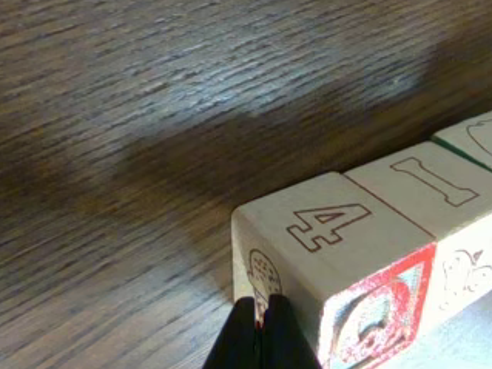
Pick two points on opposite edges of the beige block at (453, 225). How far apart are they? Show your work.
Physical size ≈ 3.7 cm
Endpoints: (416, 145), (485, 292)
Apparent size = √((485 − 416)² + (292 − 145)²) = 162 px
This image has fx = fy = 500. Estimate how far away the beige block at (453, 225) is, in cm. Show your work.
Distance from the camera = focal length × physical size ÷ apparent size = 500 × 3.7 ÷ 162 = 11.4 cm
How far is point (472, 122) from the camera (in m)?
0.135
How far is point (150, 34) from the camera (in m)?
0.079
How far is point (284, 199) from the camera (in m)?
0.106
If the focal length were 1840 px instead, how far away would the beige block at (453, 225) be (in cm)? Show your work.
Distance from the camera = focal length × physical size ÷ apparent size = 1840 × 3.7 ÷ 162 = 42.0 cm
